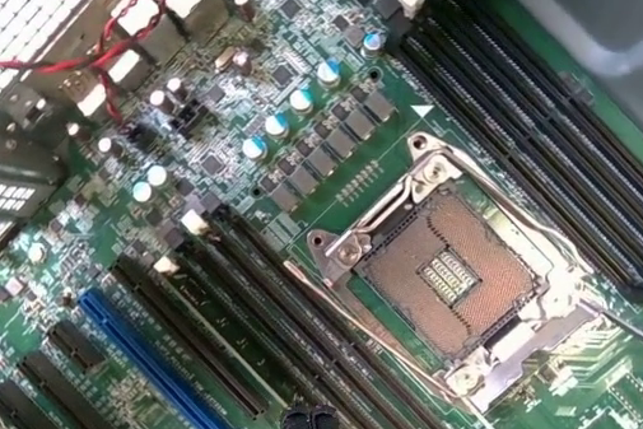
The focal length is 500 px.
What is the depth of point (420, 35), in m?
0.192
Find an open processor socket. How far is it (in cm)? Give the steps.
Position in the image: (446, 273)
Opposite edges: (378, 201), (529, 354)
Apparent size = √((529 - 378)² + (354 - 201)²) = 215 px
Real size ≈ 8.4 cm
Distance = focal length × real size / apparent size = 500 × 8.4 / 215 = 19.5 cm
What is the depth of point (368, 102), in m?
0.195
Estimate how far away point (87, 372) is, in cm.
22.5
